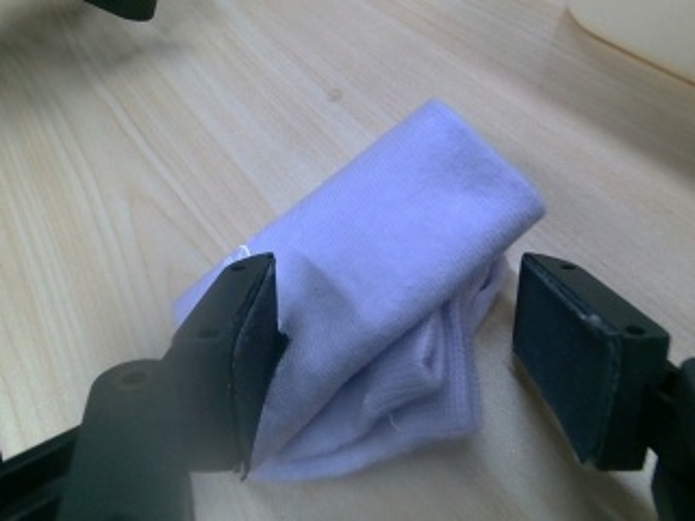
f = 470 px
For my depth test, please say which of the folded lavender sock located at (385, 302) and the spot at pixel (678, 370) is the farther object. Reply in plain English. The folded lavender sock located at (385, 302) is further away.
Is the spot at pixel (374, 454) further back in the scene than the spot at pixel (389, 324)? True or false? True
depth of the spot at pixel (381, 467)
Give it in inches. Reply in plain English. Estimated at 4.3 inches.
